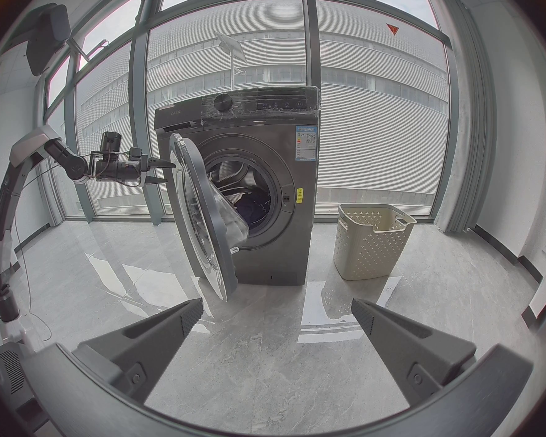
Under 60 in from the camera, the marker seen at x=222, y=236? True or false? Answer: no marker visible
